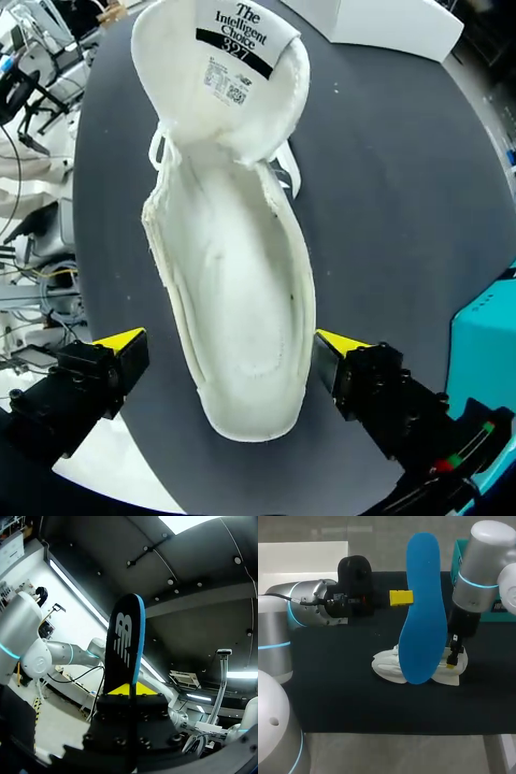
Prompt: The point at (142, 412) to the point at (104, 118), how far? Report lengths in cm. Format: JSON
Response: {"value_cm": 37.8}

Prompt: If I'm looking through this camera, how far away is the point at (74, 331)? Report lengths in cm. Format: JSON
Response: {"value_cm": 63.8}

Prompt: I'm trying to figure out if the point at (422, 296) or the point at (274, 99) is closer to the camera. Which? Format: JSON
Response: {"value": "point at (274, 99)"}

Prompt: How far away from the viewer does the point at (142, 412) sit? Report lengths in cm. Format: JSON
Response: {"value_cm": 19.0}

